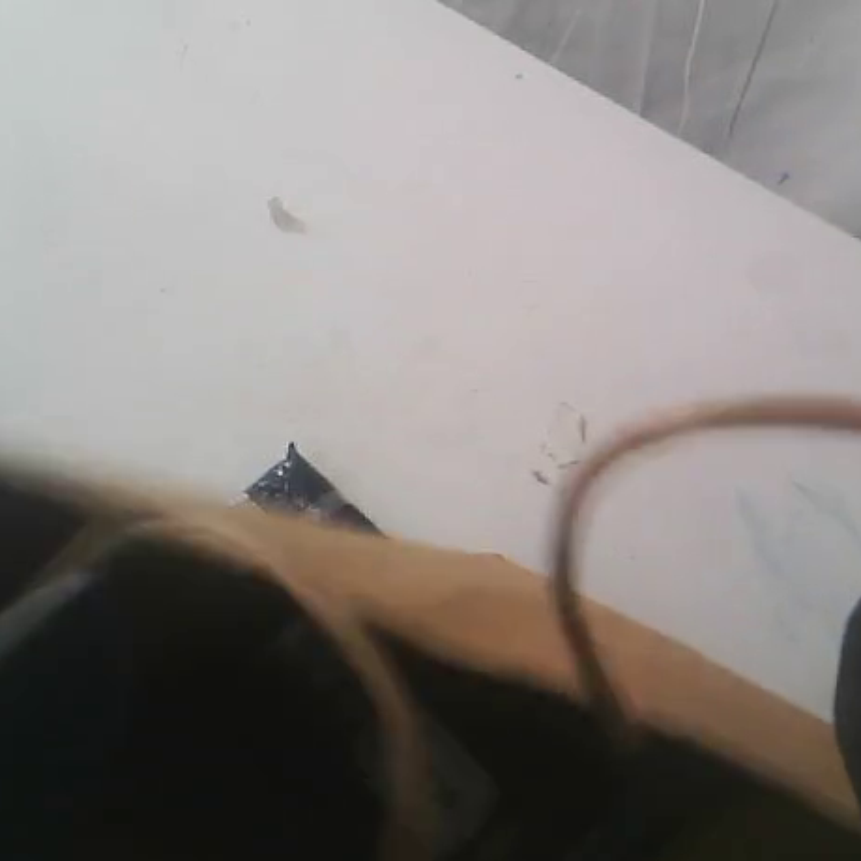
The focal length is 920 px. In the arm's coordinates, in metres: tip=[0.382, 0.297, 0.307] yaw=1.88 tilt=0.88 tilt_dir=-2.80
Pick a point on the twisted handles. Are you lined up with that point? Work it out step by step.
Twisted handles: at (790, 422)
Where the gripper would land if it went straight down: (504, 850)
Error right in the picture ≈ 0.148 m
Error up in the picture ≈ 0.201 m
Picture right, in the arm's axes = (cos(yaw), sin(yaw)) = (cos(1.88), sin(1.88)) = (-0.304, 0.953)
Picture up, in the arm's axes = (-sin(yaw), cos(yaw)) = (-0.953, -0.304)
Move = error right × picture right + error up × picture up = 0.148 × (-0.304, 0.953) + 0.201 × (-0.953, -0.304) = (-0.237, 0.080) m
Target = tip + move = (0.382, 0.297) + (-0.237, 0.080) = (0.145, 0.377) m
Distance to move = √((-0.237)² + 0.080²) = 0.250 m
Lined up (within 0.02 m)? 0.250 ≥ 0.02, so no
